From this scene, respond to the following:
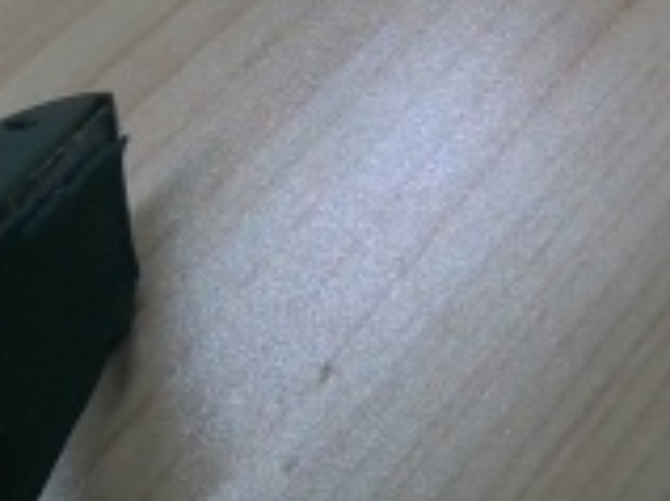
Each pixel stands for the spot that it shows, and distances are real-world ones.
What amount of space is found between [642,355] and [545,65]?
0.038m

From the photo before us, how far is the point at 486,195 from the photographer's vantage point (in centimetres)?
10.7

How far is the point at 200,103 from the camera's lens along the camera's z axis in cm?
11.4

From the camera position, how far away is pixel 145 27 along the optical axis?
4.67 inches

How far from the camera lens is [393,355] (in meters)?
0.102

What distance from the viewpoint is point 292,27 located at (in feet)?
0.383

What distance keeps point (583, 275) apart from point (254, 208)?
0.128 ft

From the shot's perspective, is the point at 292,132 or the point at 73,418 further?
the point at 292,132

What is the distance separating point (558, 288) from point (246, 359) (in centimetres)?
3.6

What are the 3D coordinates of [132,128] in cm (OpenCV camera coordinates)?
(-2.4, -1.5, 11.4)

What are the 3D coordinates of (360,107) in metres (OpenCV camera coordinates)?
(0.003, -0.018, 0.112)

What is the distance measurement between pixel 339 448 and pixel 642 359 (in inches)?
1.36

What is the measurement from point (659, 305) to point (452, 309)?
2.3cm

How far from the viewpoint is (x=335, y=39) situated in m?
0.116

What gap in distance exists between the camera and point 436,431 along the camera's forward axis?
9.9 cm

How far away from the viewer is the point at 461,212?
10.7cm

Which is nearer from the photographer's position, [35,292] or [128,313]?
[35,292]

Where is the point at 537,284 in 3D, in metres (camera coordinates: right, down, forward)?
(0.023, 0.004, 0.103)

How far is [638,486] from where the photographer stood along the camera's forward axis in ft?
0.313

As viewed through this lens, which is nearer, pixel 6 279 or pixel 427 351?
pixel 6 279

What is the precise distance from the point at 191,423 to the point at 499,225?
0.133 feet
